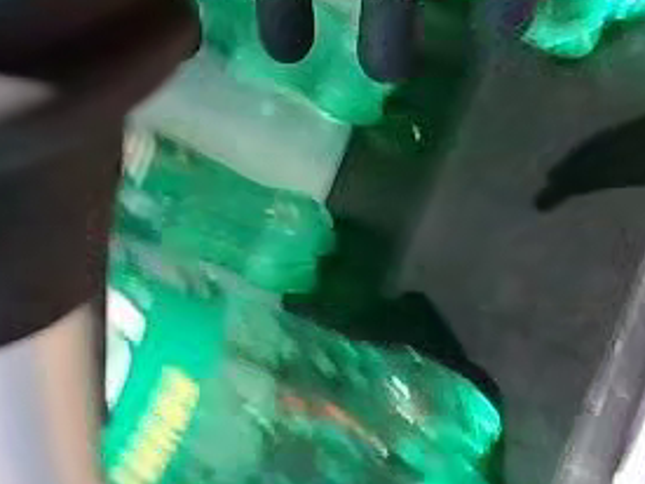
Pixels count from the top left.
camera-nearest of the point at x=87, y=468 and the point at x=296, y=22 ... point at x=87, y=468
the point at x=139, y=57 depth value (m) ... 0.06
camera-nearest of the point at x=517, y=8 and the point at x=52, y=456 ... point at x=52, y=456
the point at x=36, y=172 z-depth (m) ... 0.06
3D distance between the point at x=139, y=57 and the point at x=87, y=468 (m) ... 0.05
